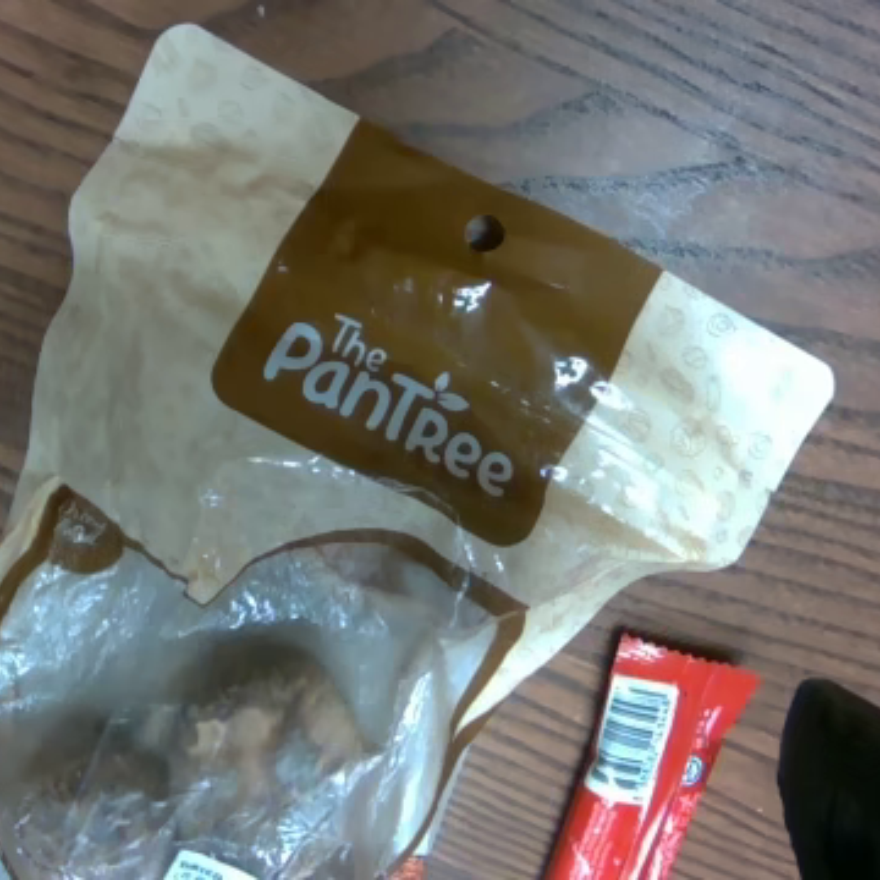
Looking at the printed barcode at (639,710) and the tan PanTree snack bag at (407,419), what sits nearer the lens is the tan PanTree snack bag.
